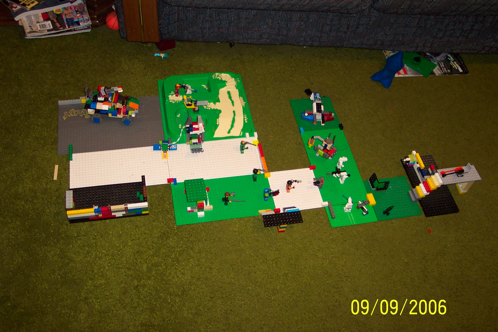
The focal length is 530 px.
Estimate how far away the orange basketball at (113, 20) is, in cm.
169.8
